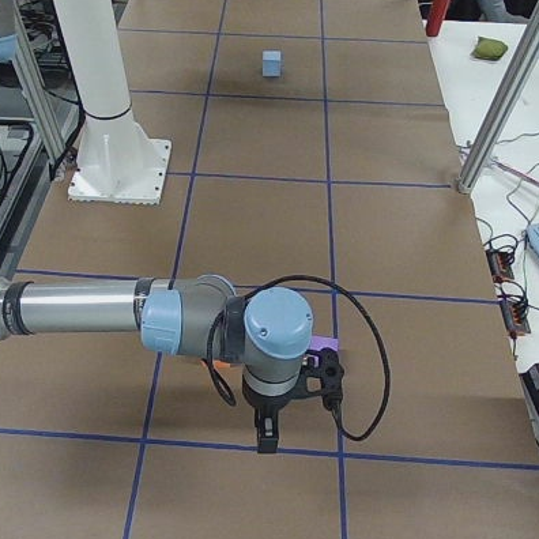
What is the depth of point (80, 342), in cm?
115.3
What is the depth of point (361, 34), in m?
1.961
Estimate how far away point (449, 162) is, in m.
1.509
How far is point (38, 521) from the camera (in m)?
0.934
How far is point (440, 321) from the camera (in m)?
1.188
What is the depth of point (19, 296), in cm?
71.2
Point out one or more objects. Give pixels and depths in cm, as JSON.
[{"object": "green bean bag", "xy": [487, 48], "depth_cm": 201.8}, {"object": "red cylinder", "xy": [440, 3], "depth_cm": 202.6}]
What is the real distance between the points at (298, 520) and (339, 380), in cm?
40.0
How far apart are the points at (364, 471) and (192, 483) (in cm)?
33.5
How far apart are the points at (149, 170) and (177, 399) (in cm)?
71.2
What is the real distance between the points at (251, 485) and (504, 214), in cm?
114.7
